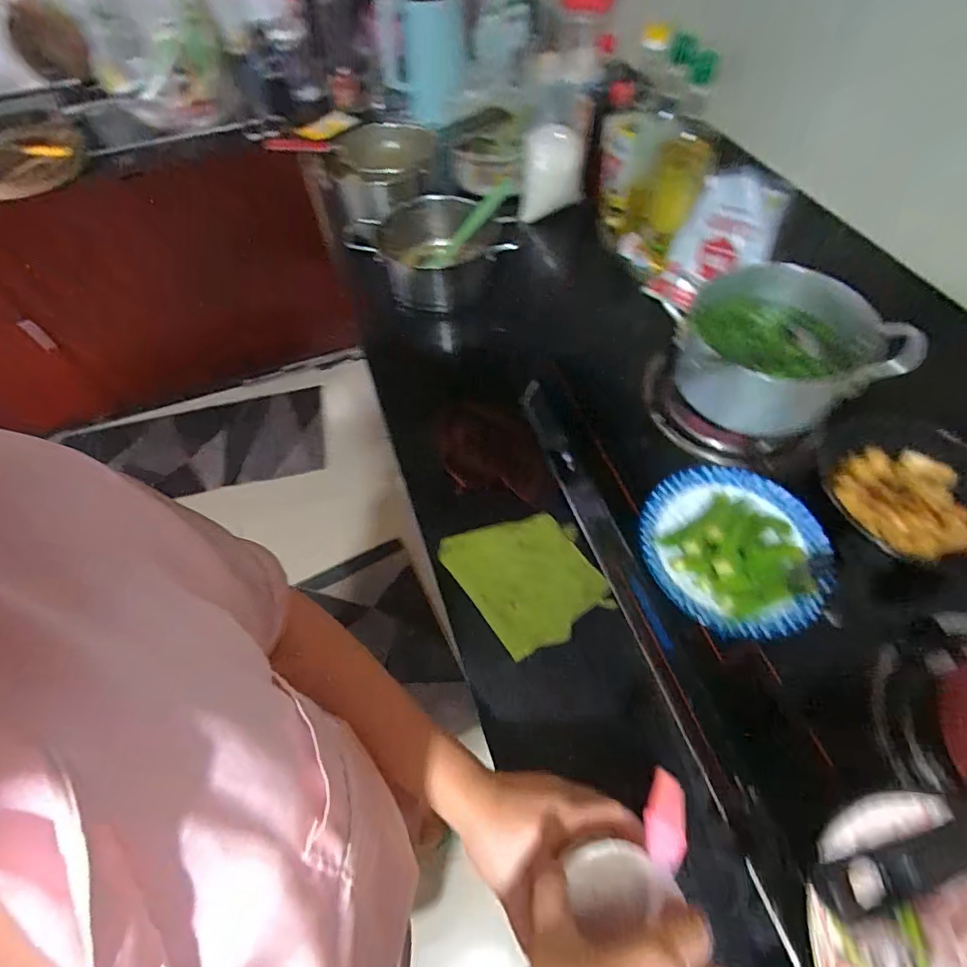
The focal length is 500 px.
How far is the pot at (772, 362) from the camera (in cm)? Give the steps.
Endpoints: (675, 353), (927, 351)
True size ≈ 27.0 cm
Size in pixels = √((927 - 675)² + (353 - 351)²) = 252 px
Distance from the camera = focal length × true size / size in pixels = 500 × 27.0 / 252 = 53.6 cm
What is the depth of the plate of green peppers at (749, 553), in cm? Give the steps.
Endpoints: (640, 552), (832, 552)
True size ≈ 18.6 cm
Size in pixels = 832 - 640 = 192 px
Distance from the camera = focal length × true size / size in pixels = 500 × 18.6 / 192 = 48.4 cm
